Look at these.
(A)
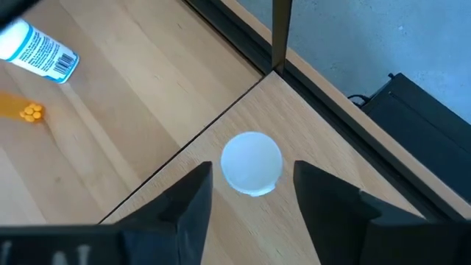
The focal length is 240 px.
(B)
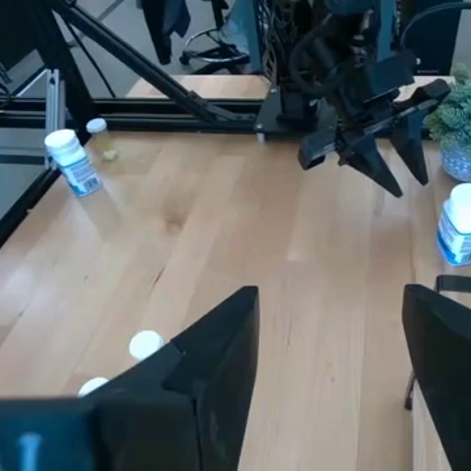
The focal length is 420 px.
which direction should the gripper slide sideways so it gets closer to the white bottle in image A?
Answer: left
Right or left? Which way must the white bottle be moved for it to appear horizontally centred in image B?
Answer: left
